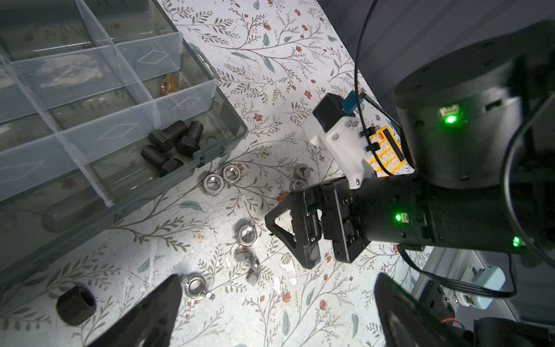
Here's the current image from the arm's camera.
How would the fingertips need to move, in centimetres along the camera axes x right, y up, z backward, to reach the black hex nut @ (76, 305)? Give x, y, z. (-15.6, -4.5, -5.7)
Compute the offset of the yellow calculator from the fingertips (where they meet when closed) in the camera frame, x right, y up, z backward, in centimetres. (23.8, 9.0, -31.7)
